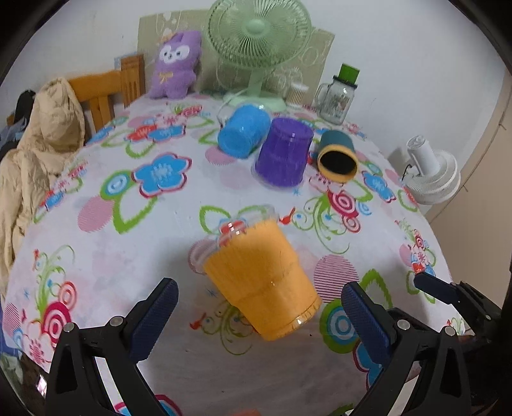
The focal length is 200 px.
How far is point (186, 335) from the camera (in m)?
0.133
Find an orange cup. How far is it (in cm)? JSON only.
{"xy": [262, 278], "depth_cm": 11.5}
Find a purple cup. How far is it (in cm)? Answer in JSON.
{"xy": [285, 152], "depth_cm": 21.5}
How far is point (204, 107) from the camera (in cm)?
40.3
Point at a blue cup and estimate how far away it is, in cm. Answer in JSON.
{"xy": [243, 131], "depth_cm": 24.6}
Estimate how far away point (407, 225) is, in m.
0.273
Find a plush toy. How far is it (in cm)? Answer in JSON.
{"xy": [176, 64], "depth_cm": 35.4}
